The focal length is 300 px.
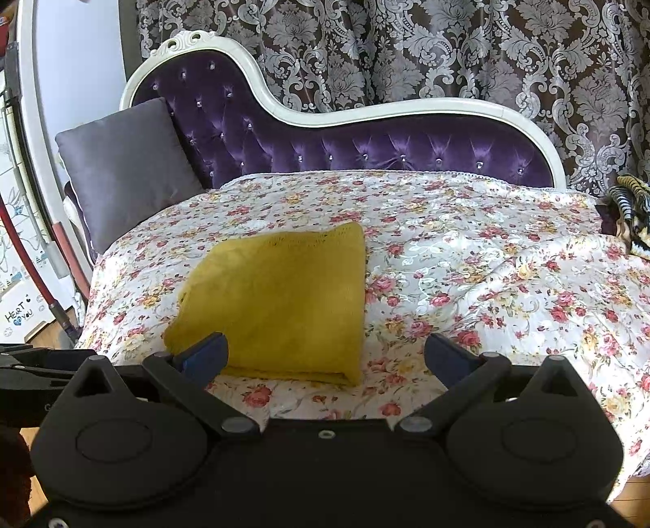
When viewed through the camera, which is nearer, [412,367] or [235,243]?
[412,367]

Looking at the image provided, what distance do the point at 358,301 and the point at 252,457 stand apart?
250mm

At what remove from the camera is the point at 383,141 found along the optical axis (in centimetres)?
67.2

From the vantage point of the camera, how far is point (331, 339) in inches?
10.40

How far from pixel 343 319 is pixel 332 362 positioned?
47mm

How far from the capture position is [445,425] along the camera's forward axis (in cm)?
5.6

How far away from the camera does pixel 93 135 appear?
0.538 metres

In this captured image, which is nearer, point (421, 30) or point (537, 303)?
point (537, 303)

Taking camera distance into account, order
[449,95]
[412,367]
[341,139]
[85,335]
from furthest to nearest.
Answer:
1. [341,139]
2. [449,95]
3. [85,335]
4. [412,367]

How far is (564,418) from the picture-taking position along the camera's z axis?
0.151ft

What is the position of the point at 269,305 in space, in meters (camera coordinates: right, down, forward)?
(-0.060, 0.038, 0.296)

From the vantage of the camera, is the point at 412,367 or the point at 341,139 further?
the point at 341,139

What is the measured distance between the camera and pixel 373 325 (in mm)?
304

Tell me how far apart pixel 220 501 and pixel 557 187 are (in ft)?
2.583

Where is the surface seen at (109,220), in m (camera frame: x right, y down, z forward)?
(-0.528, -0.112, 0.578)

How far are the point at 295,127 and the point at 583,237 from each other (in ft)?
2.418

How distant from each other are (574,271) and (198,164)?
0.976 meters

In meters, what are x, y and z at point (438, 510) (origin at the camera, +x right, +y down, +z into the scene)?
(0.017, 0.038, 0.033)

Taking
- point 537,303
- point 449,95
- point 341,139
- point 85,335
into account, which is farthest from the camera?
point 341,139

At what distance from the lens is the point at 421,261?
0.382 m

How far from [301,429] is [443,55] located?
2.385 ft

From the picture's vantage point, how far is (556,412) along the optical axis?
0.161 feet

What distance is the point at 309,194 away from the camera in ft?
2.047
